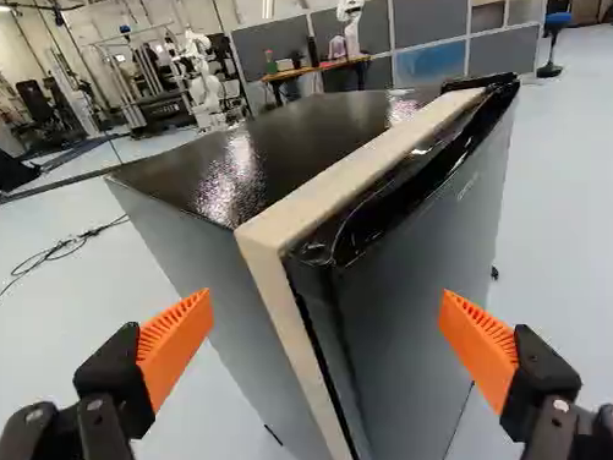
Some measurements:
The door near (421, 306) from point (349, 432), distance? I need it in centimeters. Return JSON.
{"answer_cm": 16.6}
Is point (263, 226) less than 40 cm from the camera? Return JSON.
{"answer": true}
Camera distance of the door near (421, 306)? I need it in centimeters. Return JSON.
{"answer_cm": 30.4}
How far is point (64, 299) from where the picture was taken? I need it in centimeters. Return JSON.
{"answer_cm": 168.8}
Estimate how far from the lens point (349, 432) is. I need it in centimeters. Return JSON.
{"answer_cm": 32.3}
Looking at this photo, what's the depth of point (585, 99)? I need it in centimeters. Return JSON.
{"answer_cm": 254.8}
